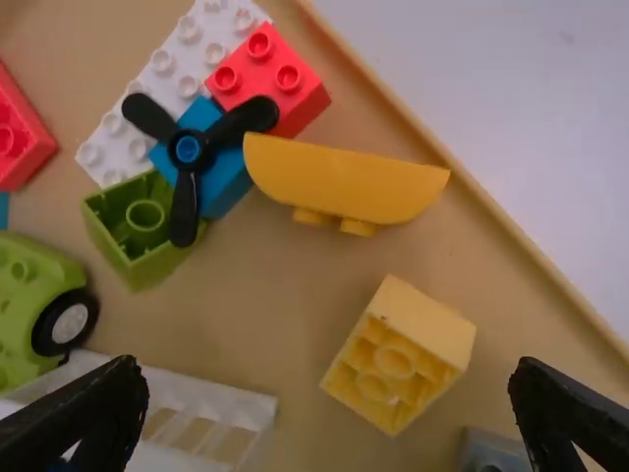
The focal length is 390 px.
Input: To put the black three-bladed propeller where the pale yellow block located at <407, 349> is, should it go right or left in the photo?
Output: right
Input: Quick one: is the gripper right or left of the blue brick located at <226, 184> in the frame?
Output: right
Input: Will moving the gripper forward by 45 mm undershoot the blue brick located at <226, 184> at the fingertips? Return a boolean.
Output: true
